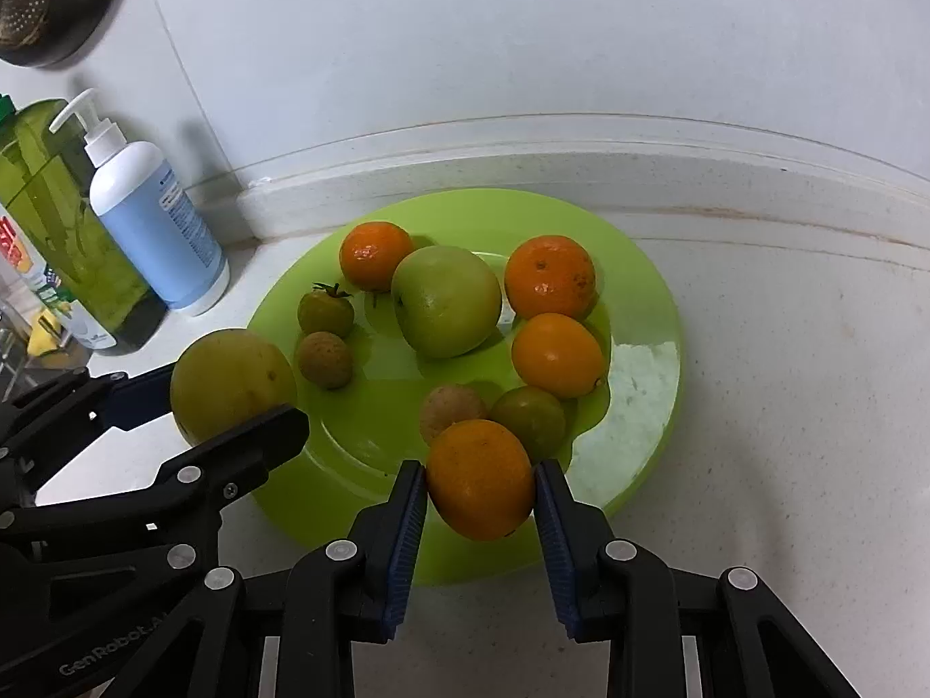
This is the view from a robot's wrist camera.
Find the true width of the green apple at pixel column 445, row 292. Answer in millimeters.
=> My estimate is 46 mm.
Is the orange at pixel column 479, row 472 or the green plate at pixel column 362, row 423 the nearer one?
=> It's the orange.
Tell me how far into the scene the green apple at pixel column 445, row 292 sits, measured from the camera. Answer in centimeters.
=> It's roughly 16.7 cm from the lens.
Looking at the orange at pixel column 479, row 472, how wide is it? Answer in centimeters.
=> Close to 3.0 cm.
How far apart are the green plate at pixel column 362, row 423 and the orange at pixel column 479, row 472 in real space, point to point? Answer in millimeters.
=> They're about 93 mm apart.
